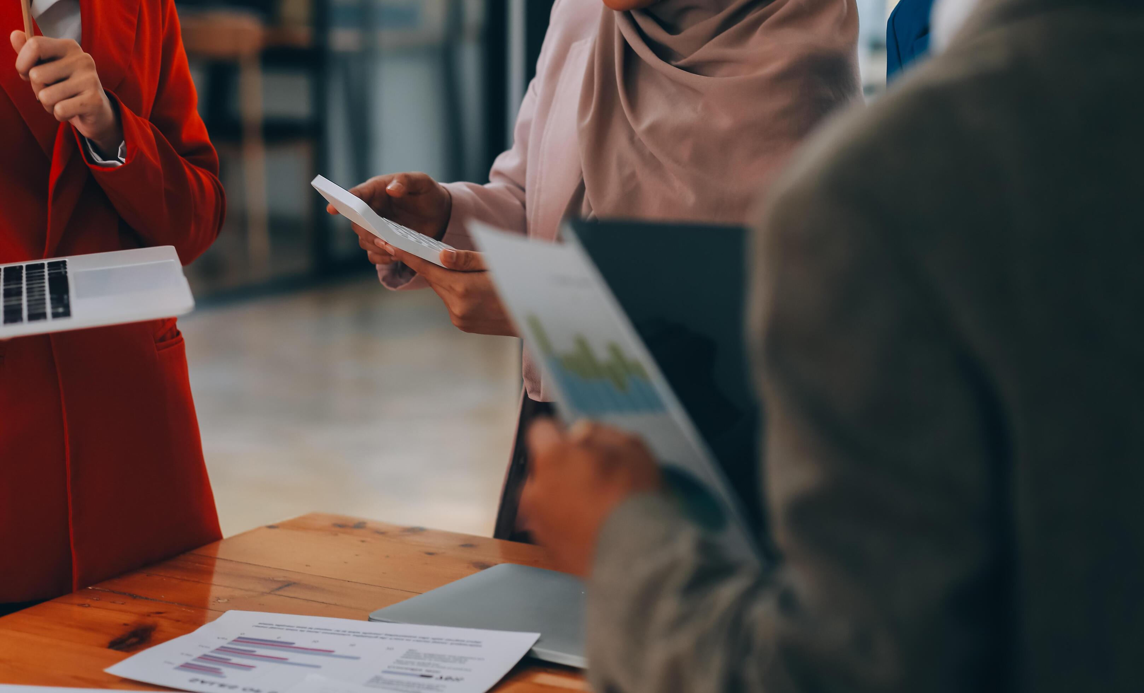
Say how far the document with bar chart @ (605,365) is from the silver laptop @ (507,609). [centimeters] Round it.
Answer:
39
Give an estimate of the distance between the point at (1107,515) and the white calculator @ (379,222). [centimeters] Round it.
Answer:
77
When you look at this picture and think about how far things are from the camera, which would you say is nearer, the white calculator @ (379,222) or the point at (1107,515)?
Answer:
point at (1107,515)
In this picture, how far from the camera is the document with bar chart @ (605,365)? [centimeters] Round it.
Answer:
101
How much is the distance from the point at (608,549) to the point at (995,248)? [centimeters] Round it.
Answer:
30
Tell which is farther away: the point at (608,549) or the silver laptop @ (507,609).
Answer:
silver laptop @ (507,609)
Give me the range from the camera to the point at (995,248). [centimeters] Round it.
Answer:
86
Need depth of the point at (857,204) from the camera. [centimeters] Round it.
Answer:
86
